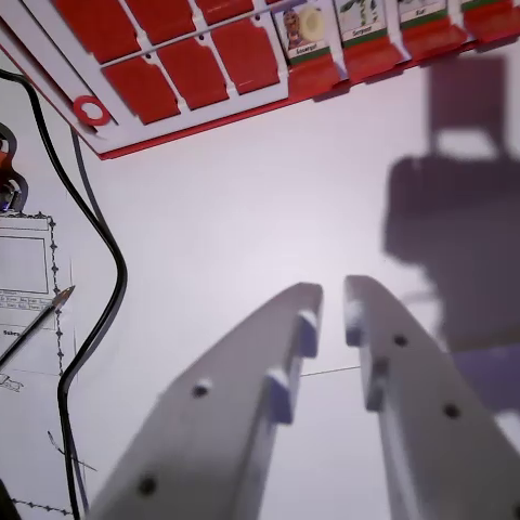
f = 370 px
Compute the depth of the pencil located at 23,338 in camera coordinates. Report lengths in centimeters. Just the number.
28.3
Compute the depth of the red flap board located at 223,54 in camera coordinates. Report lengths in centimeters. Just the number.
20.1
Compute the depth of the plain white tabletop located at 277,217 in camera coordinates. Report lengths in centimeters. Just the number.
24.3
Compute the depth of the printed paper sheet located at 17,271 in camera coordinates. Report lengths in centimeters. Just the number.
27.8
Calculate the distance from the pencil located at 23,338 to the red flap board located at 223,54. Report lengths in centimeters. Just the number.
25.4
